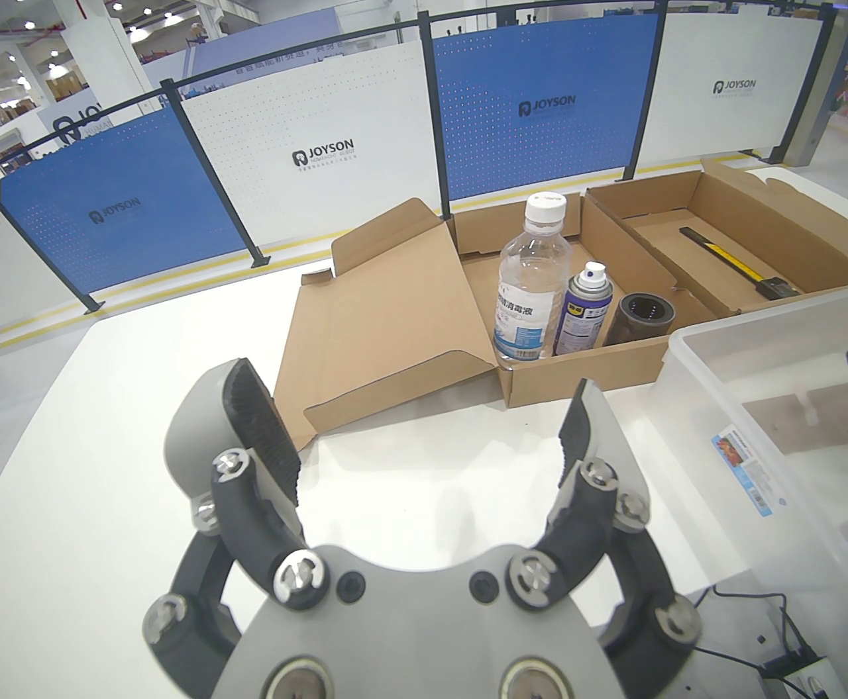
How far back from the lens is the black cylinder, in inches? Leave out the unit.
12
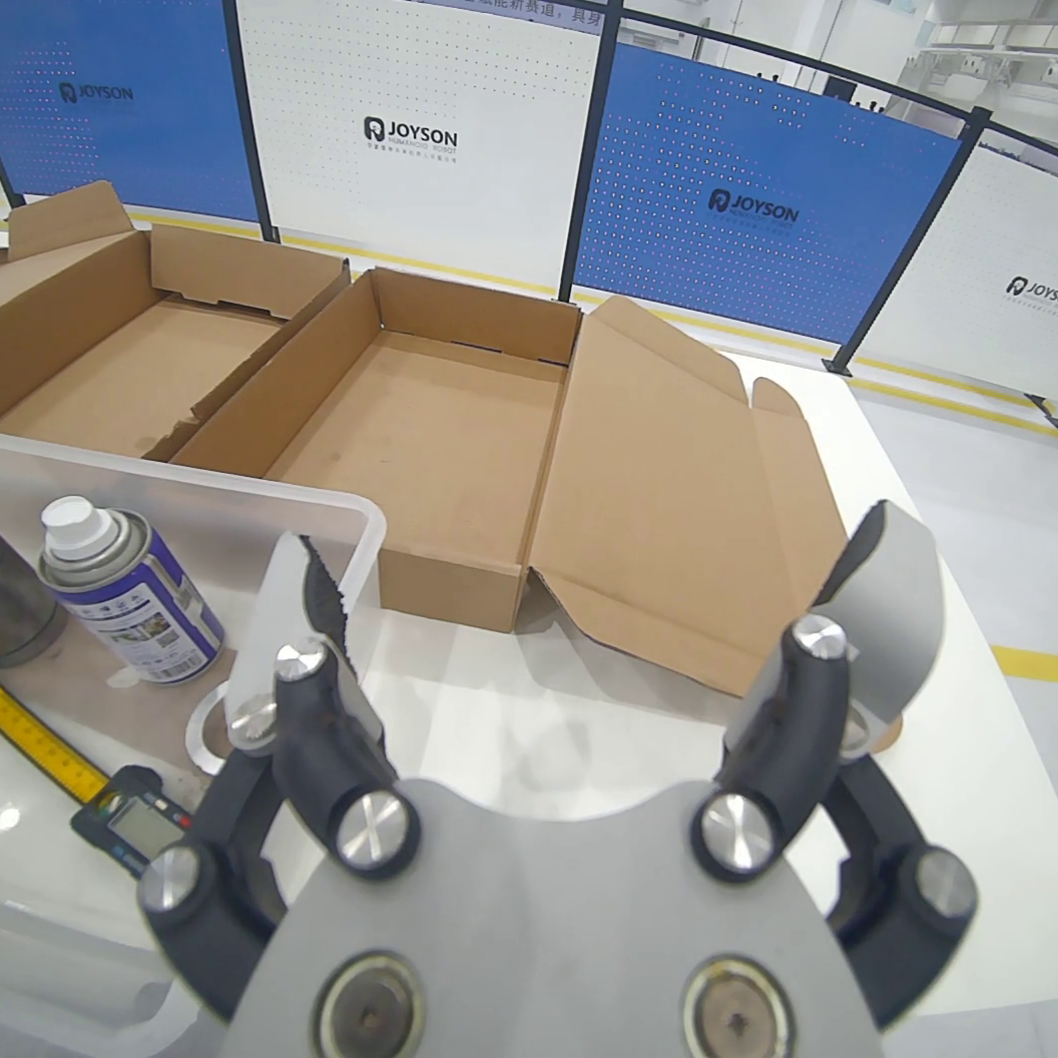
How far back from the lens is the yellow caliper, in inches? Leave out the unit.
8
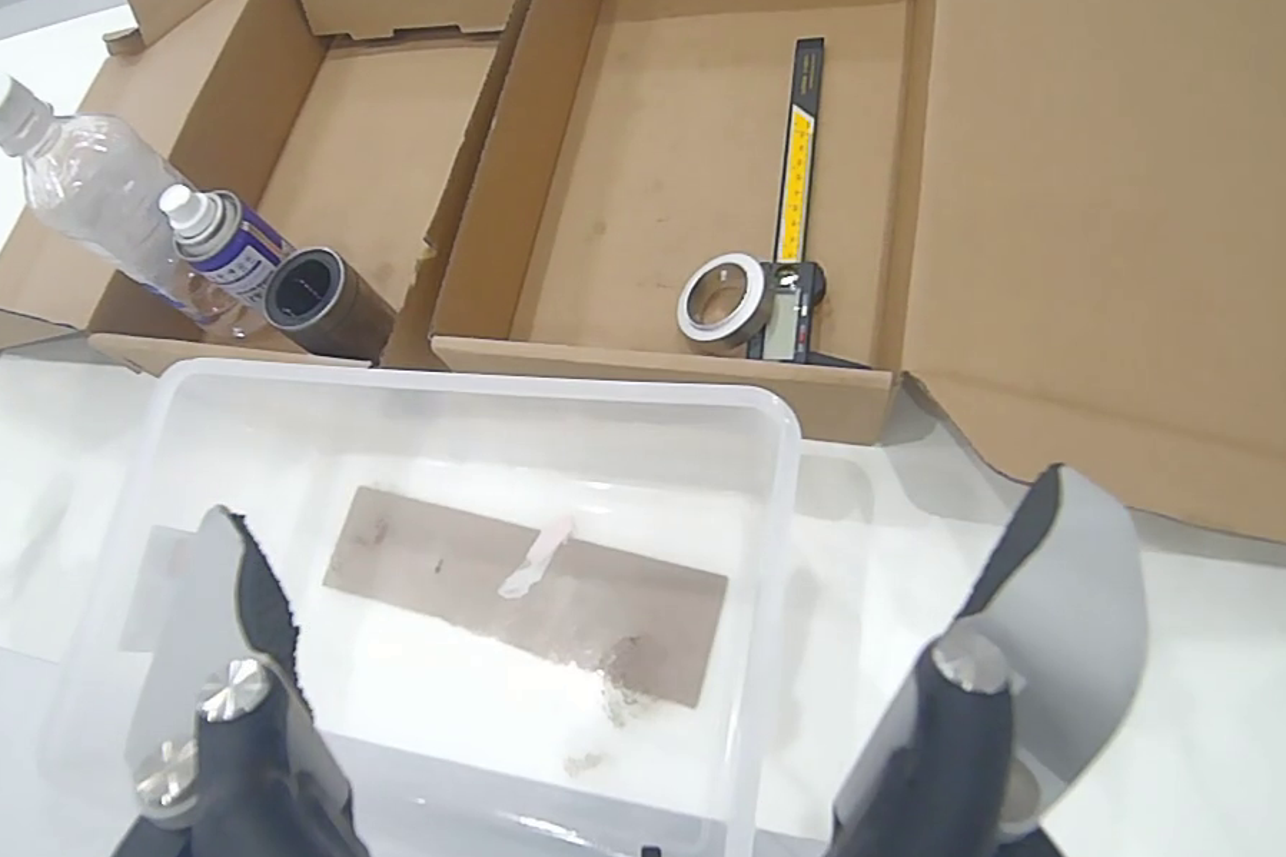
How far back from the lens is the flat brown card strip, in inches? Leave out the unit.
13
